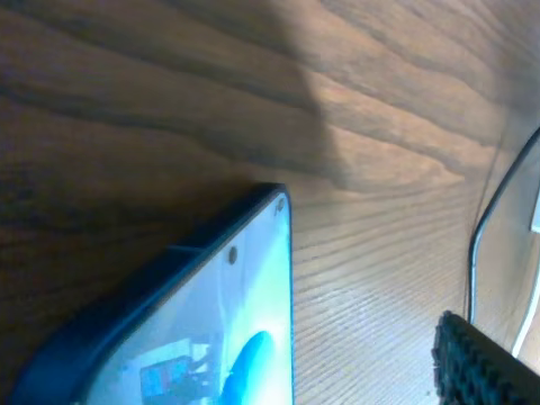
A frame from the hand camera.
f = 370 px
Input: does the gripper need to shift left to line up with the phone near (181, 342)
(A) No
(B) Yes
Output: (B)
